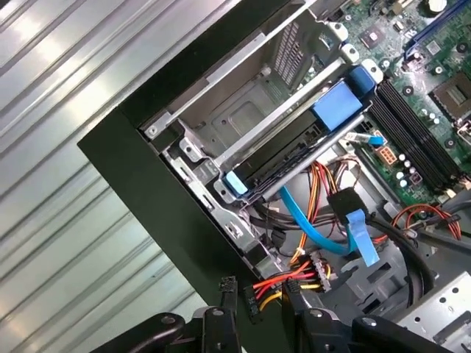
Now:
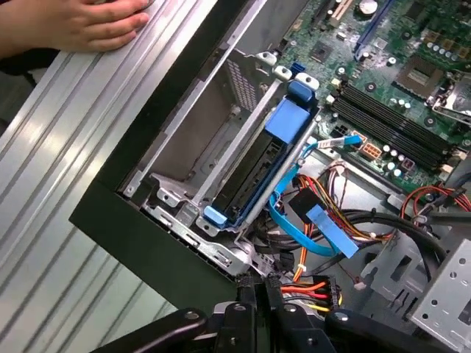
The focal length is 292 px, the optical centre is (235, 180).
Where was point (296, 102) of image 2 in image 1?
[353, 89]
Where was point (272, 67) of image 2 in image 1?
[341, 43]
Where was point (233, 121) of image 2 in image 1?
[259, 82]
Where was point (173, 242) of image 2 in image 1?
[188, 199]
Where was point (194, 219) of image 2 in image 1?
[211, 180]
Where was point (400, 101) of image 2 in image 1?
[431, 115]
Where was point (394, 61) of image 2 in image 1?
[439, 71]
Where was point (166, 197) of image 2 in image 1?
[189, 149]
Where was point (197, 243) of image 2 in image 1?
[212, 207]
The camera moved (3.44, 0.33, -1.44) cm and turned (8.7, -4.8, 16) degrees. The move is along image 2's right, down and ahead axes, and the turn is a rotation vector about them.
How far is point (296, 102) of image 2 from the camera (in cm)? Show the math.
Same point in image 1: (353, 89)
Lens distortion: small
With the camera's turn undone = (353, 89) rotated by (-8.7, 4.8, -16) degrees = (353, 101)
Disparity in x = 353 - 296 = 57 px
Pixels from centre = 353 - 235 = 118 px
Depth = (focal length * move right - pixels from centre * move ahead) / disparity = (292 * 3.44 - 118 * (-1.44)) / 57 = (1004.48 - (-169.92)) / 57 = 1174.4 / 57 = 20.6 cm
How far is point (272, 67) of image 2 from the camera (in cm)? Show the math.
Same point in image 1: (341, 43)
Lens distortion: small
With the camera's turn undone = (341, 43) rotated by (-8.7, 4.8, -16) degrees = (326, 65)
Disparity in x = 326 - 272 = 54 px
Pixels from centre = 326 - 235 = 91 px
Depth = (focal length * move right - pixels from centre * move ahead) / disparity = (292 * 3.44 - 91 * (-1.44)) / 54 = (1004.48 - (-131.04)) / 54 = 1135.52 / 54 = 21.0 cm
